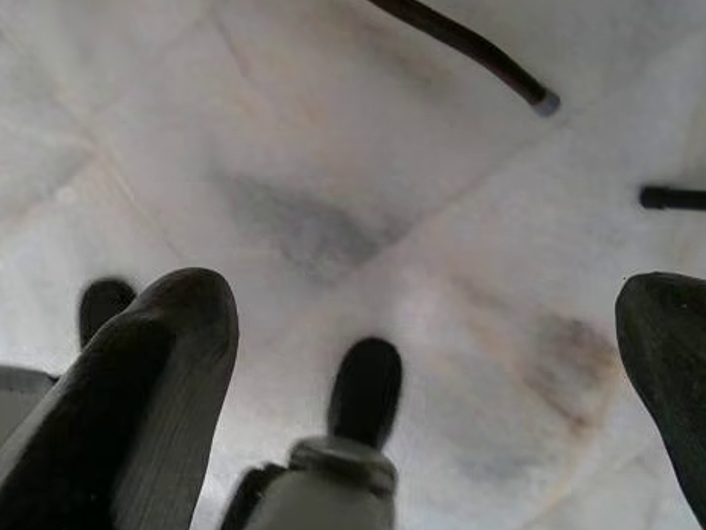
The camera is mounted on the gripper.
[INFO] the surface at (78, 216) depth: 26.5 inches
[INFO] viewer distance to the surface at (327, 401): 26.2 inches
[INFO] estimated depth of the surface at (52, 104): 26.6 inches
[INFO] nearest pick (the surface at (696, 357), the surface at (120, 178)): the surface at (696, 357)
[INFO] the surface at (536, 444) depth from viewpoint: 26.0 inches
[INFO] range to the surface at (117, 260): 26.4 inches
